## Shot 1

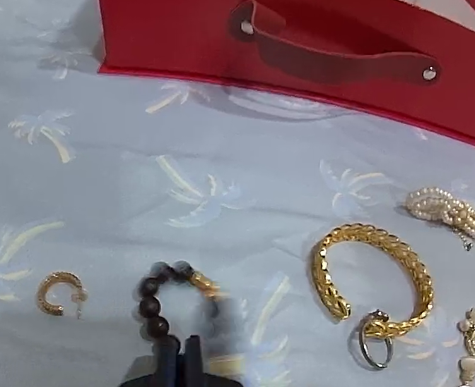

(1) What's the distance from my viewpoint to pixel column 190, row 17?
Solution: 228 mm.
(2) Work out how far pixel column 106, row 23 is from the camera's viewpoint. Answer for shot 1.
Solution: 228 mm.
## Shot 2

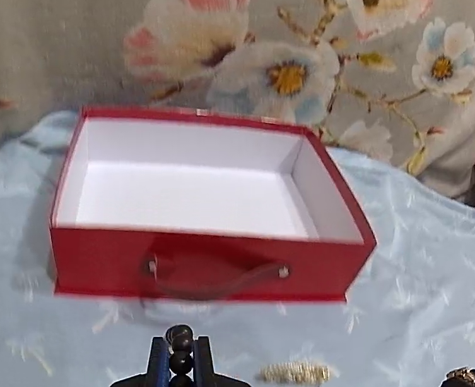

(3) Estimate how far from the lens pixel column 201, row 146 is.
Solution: 564 mm.
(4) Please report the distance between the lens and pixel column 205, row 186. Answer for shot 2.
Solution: 551 mm.
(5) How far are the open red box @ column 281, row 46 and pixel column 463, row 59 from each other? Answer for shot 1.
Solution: 138 mm.
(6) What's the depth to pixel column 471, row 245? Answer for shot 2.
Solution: 646 mm.
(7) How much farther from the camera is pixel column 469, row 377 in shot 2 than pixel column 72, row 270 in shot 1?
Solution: 24 mm.
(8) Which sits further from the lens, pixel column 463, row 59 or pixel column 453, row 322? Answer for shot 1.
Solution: Pixel column 463, row 59.
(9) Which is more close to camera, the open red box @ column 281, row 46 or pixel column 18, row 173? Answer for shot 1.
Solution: Pixel column 18, row 173.
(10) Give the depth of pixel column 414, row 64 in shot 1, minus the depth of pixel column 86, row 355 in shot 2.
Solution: -61 mm.
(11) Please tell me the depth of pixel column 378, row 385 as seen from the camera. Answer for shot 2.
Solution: 336 mm.
